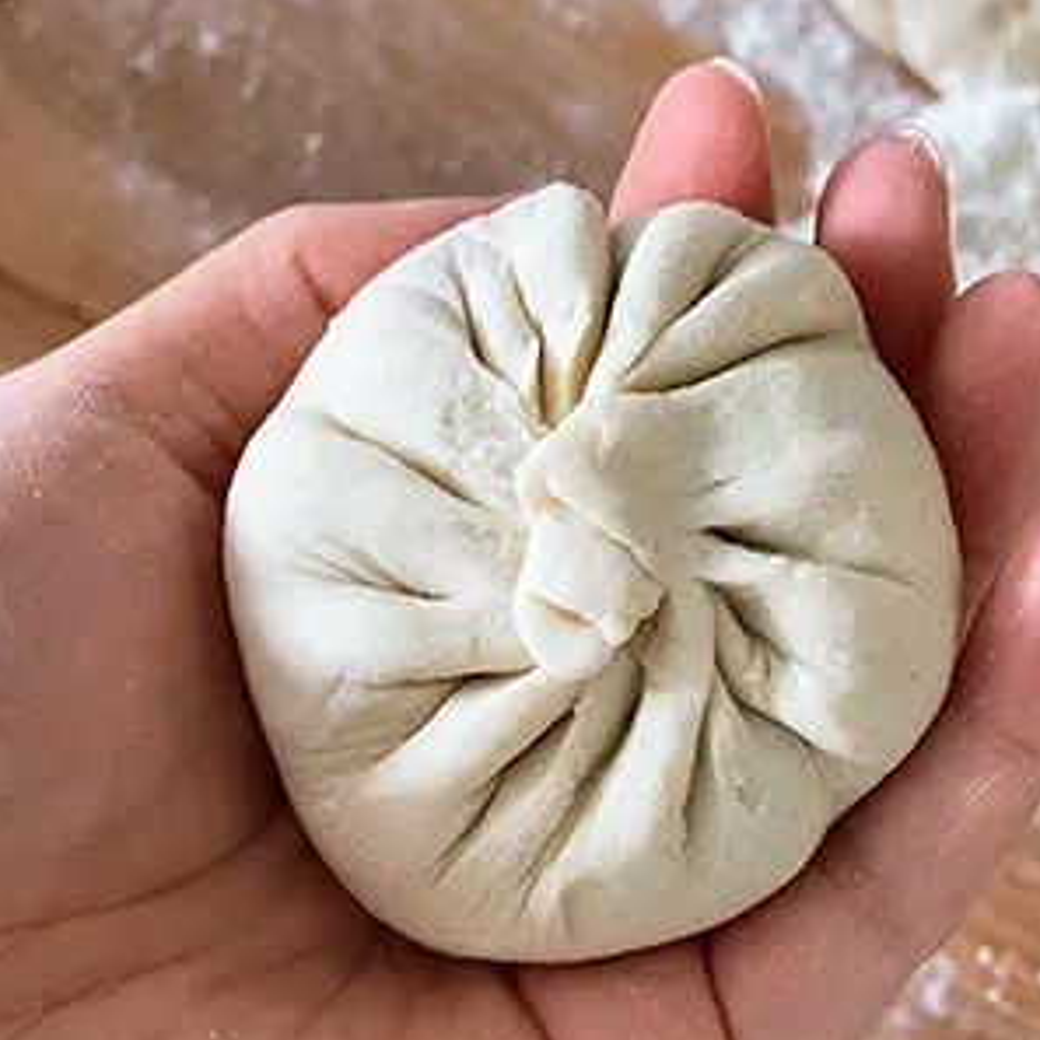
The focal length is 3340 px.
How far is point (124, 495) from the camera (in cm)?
32.2
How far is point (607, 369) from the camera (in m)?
0.31
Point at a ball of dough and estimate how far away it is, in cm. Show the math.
Pixel: (590, 579)
Opposite edges: (435, 943), (737, 215)
Size in pixels = sqrt((737 - 435)**2 + (943 - 215)**2) = 788 px
True size ~ 7.3 cm
Distance = focal length * true size / size in pixels = 3340 * 7.3 / 788 = 30.9 cm
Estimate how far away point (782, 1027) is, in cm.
31.7
